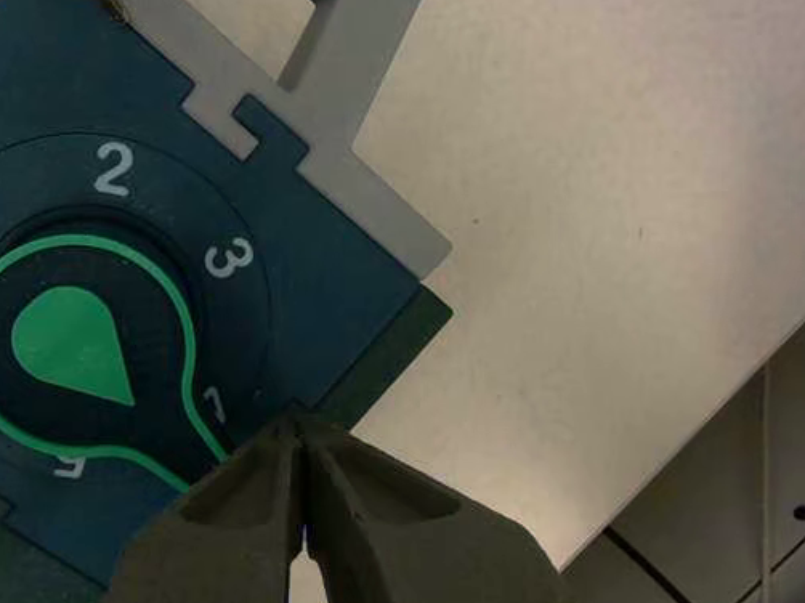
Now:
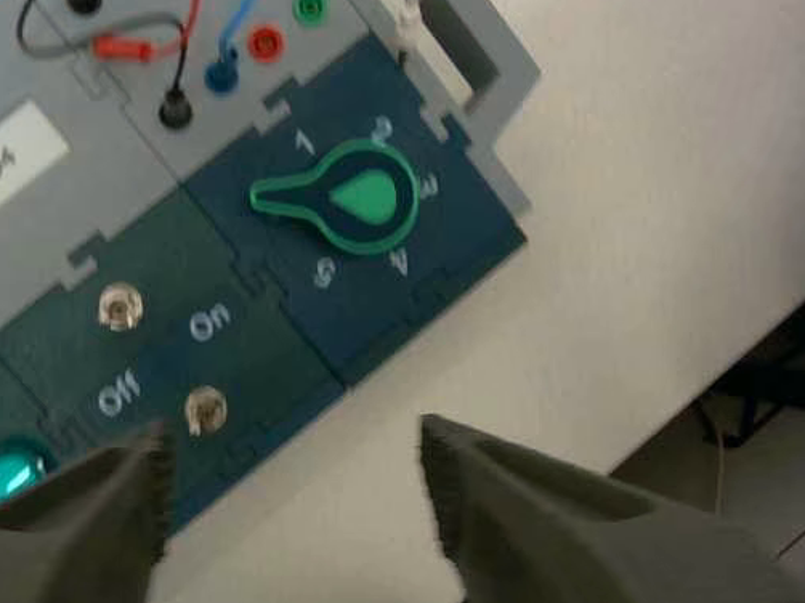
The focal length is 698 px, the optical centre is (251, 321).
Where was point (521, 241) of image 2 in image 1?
[446, 312]
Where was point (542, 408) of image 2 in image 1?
[525, 439]
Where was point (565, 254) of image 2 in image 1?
[537, 210]
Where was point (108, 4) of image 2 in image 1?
out of view
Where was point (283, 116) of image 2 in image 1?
out of view
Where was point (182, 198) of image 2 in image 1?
out of view
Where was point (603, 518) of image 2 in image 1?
on the gripper
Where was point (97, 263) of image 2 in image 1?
out of view
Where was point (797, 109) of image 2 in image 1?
out of view
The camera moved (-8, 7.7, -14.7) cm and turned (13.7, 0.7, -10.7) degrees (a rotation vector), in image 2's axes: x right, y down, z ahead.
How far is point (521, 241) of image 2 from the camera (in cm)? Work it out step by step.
Same point in image 1: (446, 312)
Lens distortion: small
Corrected for the turn = (446, 312) rotated by (-13.7, -0.7, 10.7) degrees = (425, 518)
Shift in y = 518 - 241 = 277 px
Pixels from centre = 518 - 321 = 197 px
Depth = (focal length * move down - pixels from centre * move ahead) / shift = (698 * 7.7 - 197 * (-14.7)) / 277 = (5374.6 - (-2895.9)) / 277 = 8270.5 / 277 = 29.9 cm
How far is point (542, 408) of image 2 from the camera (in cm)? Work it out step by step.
Same point in image 1: (525, 439)
Lens distortion: small
Corrected for the turn = (525, 439) rotated by (-13.7, -0.7, 10.7) degrees = (492, 673)
Shift in y = 673 - 408 = 265 px
Pixels from centre = 673 - 321 = 352 px
Depth = (focal length * move down - pixels from centre * move ahead) / shift = (698 * 7.7 - 352 * (-14.7)) / 265 = (5374.6 - (-5174.4)) / 265 = 10549 / 265 = 39.8 cm
